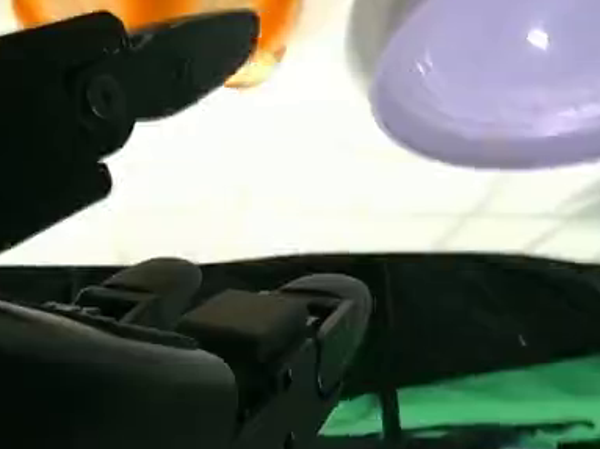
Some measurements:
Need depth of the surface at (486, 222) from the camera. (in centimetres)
50.4
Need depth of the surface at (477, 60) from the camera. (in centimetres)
29.1
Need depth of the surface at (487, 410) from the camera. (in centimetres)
95.0
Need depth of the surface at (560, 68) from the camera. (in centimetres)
30.3
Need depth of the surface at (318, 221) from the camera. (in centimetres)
47.8
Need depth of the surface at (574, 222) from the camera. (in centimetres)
51.7
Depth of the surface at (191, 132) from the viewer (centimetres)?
33.8
